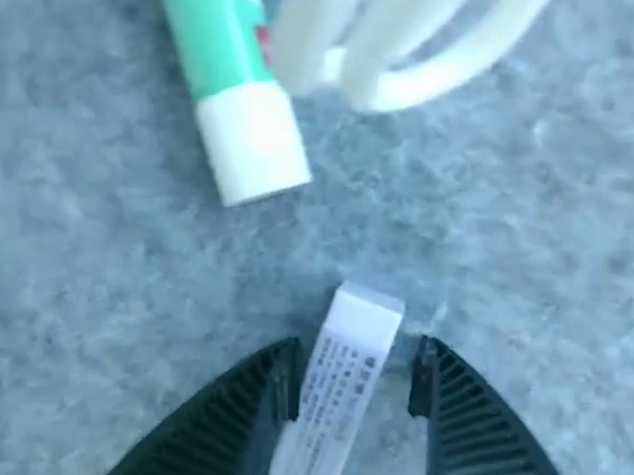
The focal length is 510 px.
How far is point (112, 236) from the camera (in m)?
0.13
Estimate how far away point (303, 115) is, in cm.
11.8
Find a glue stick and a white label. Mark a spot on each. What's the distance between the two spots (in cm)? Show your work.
Glue stick: pixel (235, 88), depth ≈ 10.2 cm
White label: pixel (340, 415), depth ≈ 11.3 cm
Difference across the image ≈ 7.2 cm
Depth difference = 11.3 - 10.2 = 1.1 cm
Straight-line distance = √(difference across the image² + depth difference²) = √(7.2² + 1.1²) = 7.3 cm
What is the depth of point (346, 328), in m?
0.11
